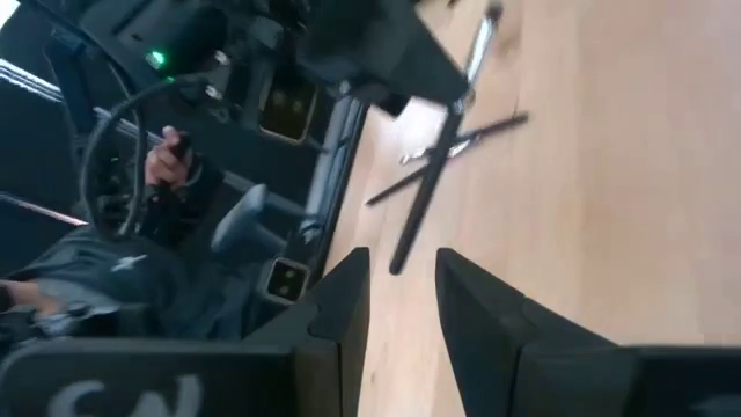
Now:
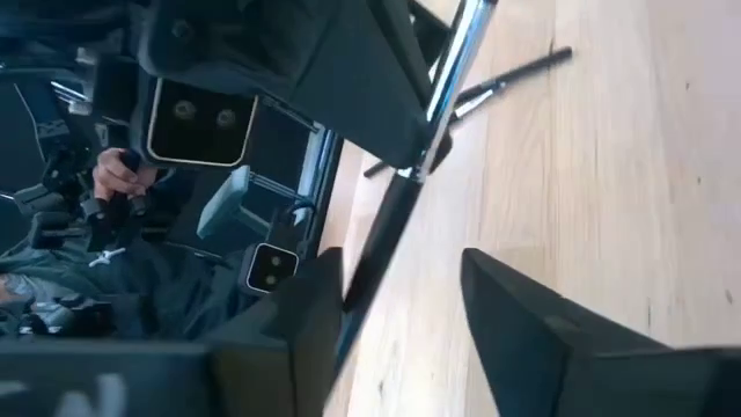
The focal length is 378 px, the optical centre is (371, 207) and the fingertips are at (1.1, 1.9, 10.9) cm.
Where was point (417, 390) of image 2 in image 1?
[401, 385]
